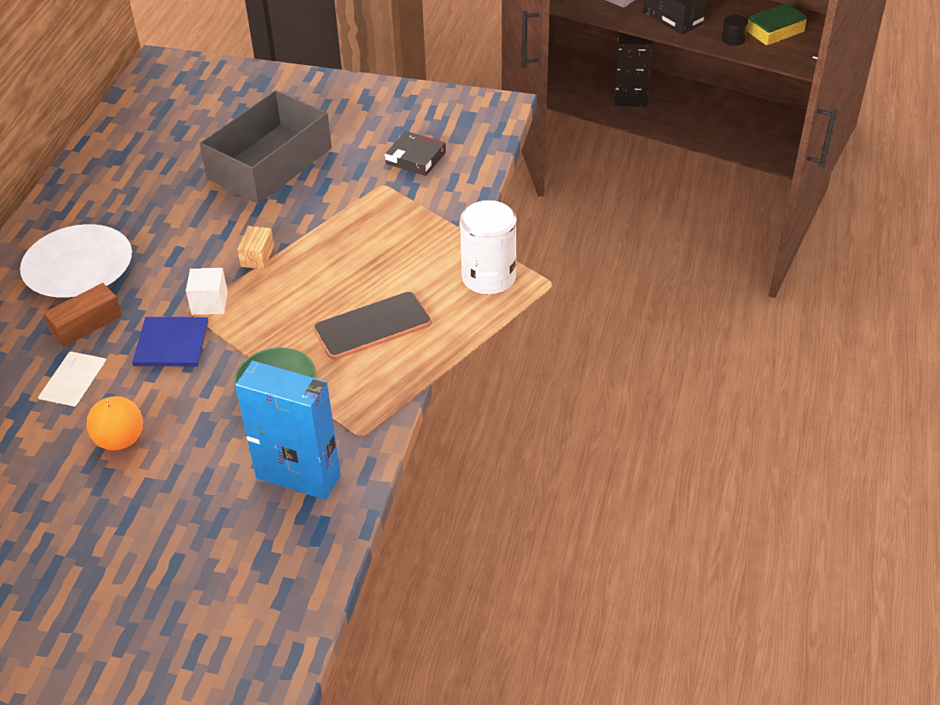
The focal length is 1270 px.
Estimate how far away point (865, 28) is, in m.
2.674
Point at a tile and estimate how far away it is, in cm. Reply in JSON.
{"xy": [171, 341], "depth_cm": 166.5}
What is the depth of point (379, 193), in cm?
188.4
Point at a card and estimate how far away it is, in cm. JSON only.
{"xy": [72, 378], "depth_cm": 163.4}
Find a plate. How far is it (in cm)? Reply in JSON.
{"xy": [75, 260], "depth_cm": 179.0}
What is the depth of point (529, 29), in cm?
269.8
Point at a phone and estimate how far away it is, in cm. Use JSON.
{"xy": [371, 325], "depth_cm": 167.8}
